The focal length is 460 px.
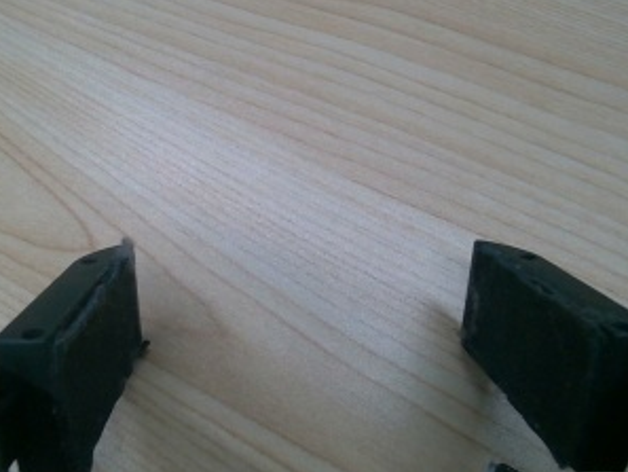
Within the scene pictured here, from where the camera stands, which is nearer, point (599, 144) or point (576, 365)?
point (576, 365)

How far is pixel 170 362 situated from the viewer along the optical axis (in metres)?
0.14

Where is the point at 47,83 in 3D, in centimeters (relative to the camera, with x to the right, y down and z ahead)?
(-10.7, -6.1, 17.3)

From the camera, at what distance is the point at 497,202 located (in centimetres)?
15.9

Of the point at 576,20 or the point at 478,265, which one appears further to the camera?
the point at 576,20

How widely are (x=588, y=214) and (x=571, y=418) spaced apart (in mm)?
101

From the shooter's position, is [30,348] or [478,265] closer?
[30,348]

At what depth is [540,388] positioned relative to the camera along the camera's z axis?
8.4 cm

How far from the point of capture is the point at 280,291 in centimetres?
14.5

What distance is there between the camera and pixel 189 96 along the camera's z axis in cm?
17.2

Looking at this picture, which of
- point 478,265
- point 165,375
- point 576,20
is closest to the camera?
point 478,265

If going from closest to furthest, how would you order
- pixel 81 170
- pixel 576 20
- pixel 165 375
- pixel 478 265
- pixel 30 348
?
pixel 30 348
pixel 478 265
pixel 165 375
pixel 81 170
pixel 576 20

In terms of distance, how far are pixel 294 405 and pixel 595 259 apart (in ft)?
0.34

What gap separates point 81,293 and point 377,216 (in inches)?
4.02

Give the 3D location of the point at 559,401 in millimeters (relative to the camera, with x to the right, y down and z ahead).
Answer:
(40, 27, 80)

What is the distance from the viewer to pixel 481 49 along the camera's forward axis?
0.609 feet

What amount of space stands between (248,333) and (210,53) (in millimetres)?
113

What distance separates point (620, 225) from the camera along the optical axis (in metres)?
0.16

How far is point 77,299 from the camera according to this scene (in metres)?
0.07

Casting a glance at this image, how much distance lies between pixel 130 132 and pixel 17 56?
6.7cm

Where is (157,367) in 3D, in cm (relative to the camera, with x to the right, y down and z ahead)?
(-4.8, 4.0, 13.5)

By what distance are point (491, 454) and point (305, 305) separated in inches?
2.56

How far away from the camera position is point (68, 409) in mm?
66
